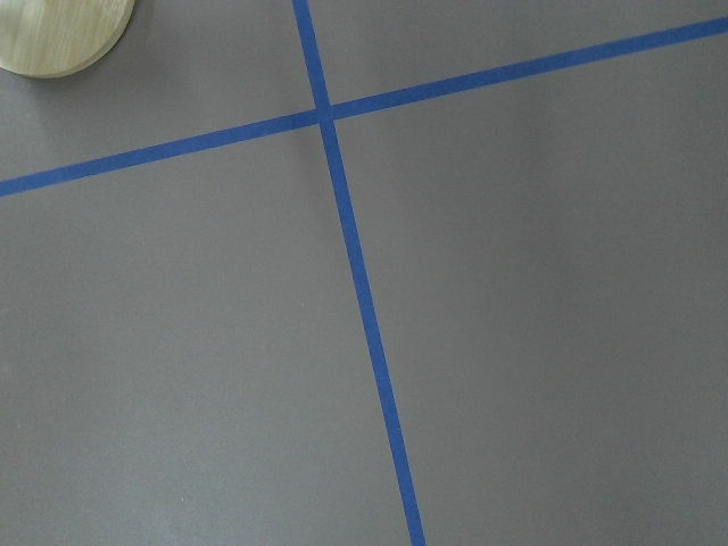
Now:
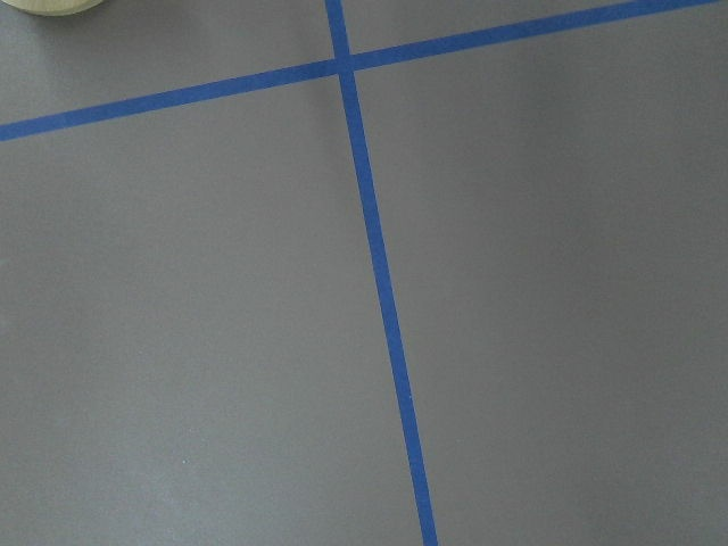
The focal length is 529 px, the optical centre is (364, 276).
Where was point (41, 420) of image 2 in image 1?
[44, 462]
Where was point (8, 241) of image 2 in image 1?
[9, 292]
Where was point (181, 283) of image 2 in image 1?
[175, 327]
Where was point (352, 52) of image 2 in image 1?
[332, 103]
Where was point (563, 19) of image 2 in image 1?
[532, 64]
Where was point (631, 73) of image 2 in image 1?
[600, 112]
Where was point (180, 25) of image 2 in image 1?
[167, 82]
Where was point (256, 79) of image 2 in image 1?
[241, 130]
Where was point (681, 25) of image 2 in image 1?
[647, 65]
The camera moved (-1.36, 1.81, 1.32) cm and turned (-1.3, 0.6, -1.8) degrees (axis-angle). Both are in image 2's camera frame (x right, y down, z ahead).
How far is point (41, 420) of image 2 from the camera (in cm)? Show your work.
In image 1: (44, 462)
Lens distortion: small
Without the rotation = (44, 462) rotated by (1.3, -0.6, 1.8) degrees = (33, 440)
Shift in y = 440 - 420 = 20 px
Pixels from centre = 440 - 276 = 164 px
Depth = (focal length * move down - pixels from centre * move ahead) / shift = (529 * 1.81 - 164 * 1.32) / 20 = (957.49 - 216.48) / 20 = 741.01 / 20 = 37.1 cm
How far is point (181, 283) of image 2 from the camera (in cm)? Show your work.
In image 1: (175, 327)
Lens distortion: small
Without the rotation = (175, 327) rotated by (1.3, -0.6, 1.8) degrees = (168, 309)
Shift in y = 309 - 283 = 26 px
Pixels from centre = 309 - 276 = 33 px
Depth = (focal length * move down - pixels from centre * move ahead) / shift = (529 * 1.81 - 33 * 1.32) / 26 = (957.49 - 43.56) / 26 = 913.93 / 26 = 35.2 cm
